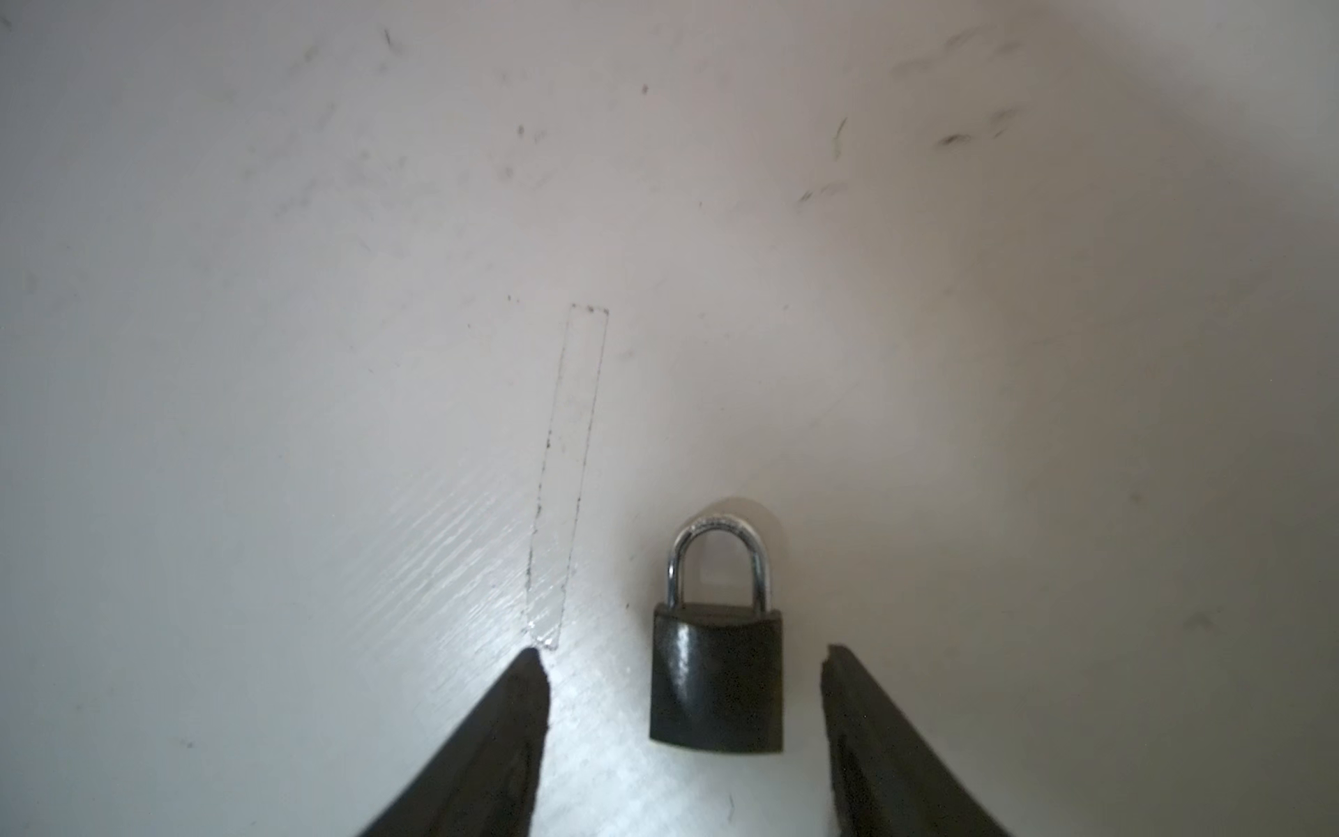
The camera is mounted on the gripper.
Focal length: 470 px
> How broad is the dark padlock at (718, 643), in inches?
1.2 in
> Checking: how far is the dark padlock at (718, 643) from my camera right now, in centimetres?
10.9 cm
